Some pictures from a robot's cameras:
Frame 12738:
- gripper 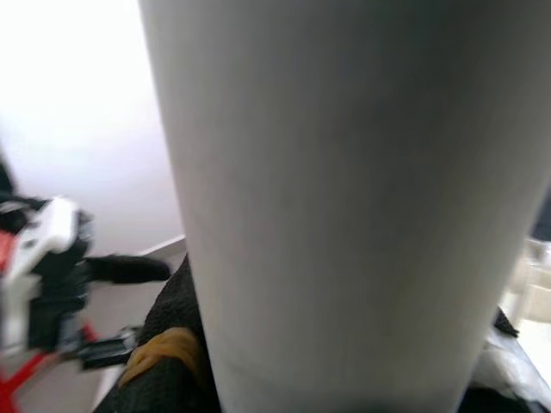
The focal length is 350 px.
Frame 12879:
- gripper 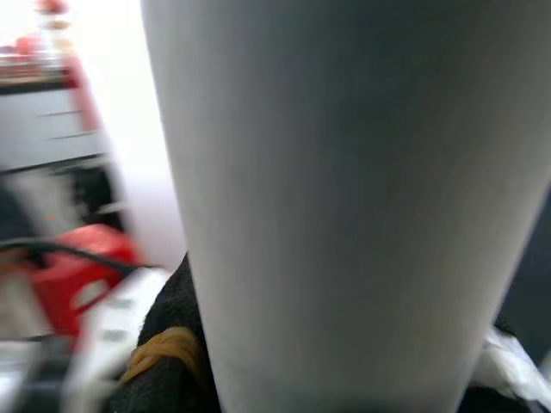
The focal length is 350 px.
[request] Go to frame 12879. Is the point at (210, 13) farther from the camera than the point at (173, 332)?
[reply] no
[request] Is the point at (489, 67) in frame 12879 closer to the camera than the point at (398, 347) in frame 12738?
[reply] yes
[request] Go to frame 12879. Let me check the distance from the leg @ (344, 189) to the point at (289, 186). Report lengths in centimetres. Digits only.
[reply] 0.7
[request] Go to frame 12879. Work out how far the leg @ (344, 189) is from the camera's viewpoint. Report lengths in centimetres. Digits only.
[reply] 4.2
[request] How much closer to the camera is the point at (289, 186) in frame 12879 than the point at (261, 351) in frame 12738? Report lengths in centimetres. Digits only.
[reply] 2.1
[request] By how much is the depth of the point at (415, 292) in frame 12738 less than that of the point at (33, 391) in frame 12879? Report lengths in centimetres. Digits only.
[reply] 7.9
